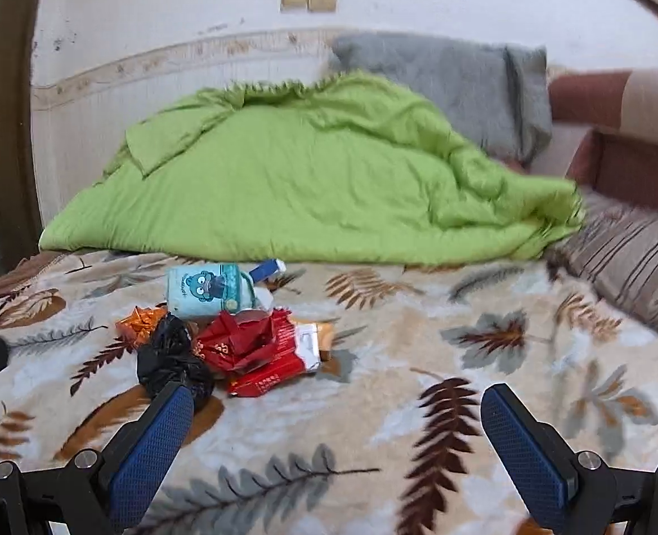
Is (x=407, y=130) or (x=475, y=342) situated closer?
(x=475, y=342)

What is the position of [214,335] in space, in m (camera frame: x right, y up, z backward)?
(-0.109, -0.064, -0.313)

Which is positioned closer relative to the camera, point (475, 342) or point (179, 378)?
point (179, 378)

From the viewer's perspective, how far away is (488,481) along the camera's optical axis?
0.214 metres

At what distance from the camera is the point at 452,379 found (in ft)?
1.118

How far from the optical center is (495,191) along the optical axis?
0.631m

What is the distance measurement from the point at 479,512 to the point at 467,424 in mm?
95

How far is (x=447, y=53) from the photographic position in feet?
2.506

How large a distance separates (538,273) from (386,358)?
1.325 feet

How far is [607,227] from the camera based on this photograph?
1.773 ft

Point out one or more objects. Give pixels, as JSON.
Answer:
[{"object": "tissue pack", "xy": [210, 290]}]

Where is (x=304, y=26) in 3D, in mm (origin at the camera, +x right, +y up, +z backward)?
(-79, 723, -850)

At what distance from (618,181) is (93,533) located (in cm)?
108.3

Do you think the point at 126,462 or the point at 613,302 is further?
the point at 613,302

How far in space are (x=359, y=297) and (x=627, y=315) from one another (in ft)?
1.480

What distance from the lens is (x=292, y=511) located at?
205 millimetres

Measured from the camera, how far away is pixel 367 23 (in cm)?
84.6

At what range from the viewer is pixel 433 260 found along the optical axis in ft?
1.974
